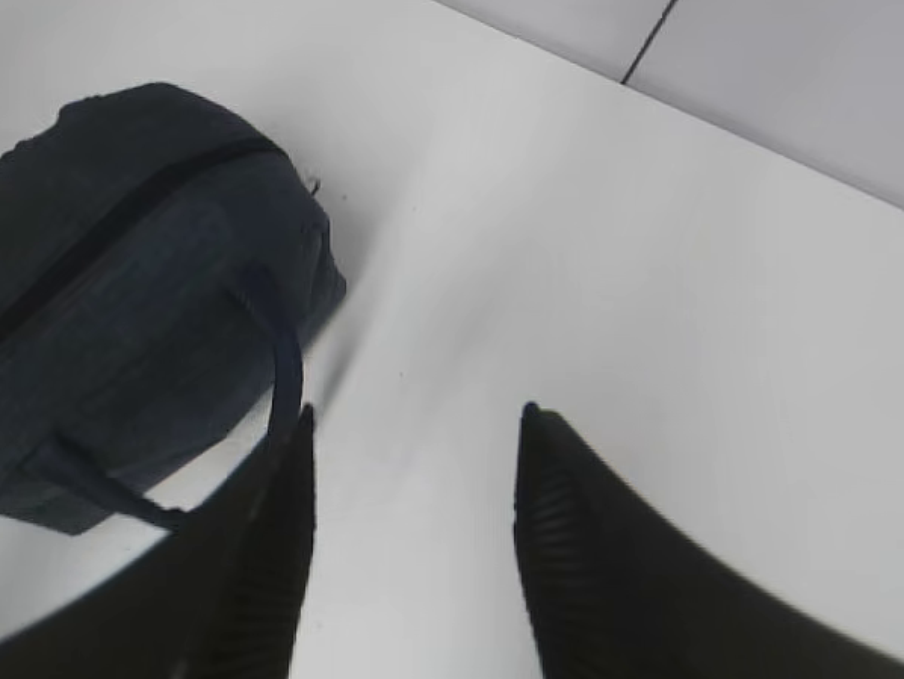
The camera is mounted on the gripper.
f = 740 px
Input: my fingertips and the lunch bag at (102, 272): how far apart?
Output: About 241 millimetres from the lunch bag at (102, 272).
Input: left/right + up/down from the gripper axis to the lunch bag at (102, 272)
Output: It's 130 millimetres to the left and 46 millimetres down in the gripper's frame.
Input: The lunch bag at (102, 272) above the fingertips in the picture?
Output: Yes.
